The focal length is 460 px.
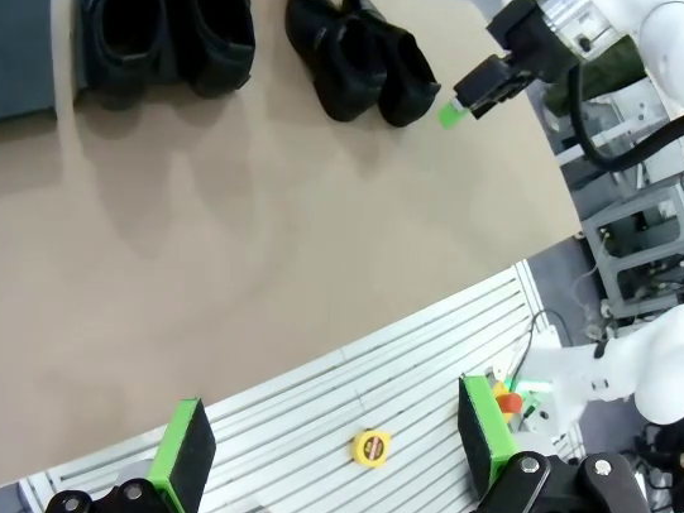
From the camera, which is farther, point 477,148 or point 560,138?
point 560,138

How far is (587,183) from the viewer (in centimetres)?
254.0

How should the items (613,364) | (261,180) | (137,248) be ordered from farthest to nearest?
1. (613,364)
2. (261,180)
3. (137,248)

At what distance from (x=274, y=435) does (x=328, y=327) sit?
20.6cm

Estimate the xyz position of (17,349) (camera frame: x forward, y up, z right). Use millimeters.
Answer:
(387, -95, -338)

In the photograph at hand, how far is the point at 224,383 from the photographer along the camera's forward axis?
49.1 centimetres

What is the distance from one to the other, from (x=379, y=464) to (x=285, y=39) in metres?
0.69

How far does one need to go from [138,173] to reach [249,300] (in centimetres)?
20.2

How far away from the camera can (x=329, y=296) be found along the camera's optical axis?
0.58 m

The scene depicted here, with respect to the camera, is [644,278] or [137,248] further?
[644,278]

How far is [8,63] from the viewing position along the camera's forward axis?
37.0 centimetres

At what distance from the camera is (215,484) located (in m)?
0.58

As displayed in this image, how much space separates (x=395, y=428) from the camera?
0.74 meters

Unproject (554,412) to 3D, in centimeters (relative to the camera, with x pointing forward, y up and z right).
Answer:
(81.9, -31.0, 42.9)

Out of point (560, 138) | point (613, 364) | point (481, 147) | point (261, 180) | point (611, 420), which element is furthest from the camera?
point (560, 138)

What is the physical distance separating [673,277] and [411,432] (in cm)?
229.1

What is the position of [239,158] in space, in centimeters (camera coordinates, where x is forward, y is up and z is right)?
(57.1, 12.6, -13.1)

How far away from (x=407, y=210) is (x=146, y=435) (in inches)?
19.64

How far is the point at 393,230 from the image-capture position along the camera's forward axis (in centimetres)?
66.1

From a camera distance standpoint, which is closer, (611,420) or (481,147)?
(481,147)

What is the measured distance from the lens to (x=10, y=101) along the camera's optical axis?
374 millimetres

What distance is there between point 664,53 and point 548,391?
26.97 inches

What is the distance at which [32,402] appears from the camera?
38.2 cm
